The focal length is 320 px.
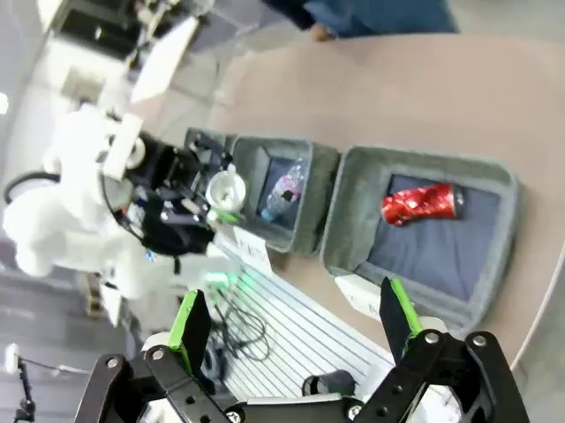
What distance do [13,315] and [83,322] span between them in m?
1.09

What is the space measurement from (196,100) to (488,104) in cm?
273.3

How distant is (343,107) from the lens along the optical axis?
68.0 cm

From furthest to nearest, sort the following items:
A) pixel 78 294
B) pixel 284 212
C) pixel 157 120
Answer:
pixel 78 294 > pixel 157 120 > pixel 284 212

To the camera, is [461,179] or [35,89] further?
[35,89]

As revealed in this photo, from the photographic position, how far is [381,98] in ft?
1.98

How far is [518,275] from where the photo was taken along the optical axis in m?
0.37

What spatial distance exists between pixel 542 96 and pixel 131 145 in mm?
598

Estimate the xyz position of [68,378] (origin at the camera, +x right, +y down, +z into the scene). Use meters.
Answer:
(-2.286, 1.715, 2.572)

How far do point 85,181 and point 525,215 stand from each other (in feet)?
2.12

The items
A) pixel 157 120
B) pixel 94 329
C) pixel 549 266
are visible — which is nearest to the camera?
pixel 549 266

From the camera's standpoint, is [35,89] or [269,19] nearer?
[269,19]

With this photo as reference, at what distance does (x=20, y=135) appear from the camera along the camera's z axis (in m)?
3.75

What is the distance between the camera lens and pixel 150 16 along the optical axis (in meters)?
3.74

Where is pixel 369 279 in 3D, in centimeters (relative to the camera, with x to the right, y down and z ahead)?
(15.1, 10.9, 54.5)

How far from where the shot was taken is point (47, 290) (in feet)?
12.44

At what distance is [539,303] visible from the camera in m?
0.33

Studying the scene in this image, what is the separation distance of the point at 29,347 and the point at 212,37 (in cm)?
420.4

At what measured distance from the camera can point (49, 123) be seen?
4.04 m

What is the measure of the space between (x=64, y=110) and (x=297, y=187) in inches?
205.45

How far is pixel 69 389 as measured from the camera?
245.1cm

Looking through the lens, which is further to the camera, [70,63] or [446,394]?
[70,63]

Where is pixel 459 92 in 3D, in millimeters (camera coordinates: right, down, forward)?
(310, -219, 477)
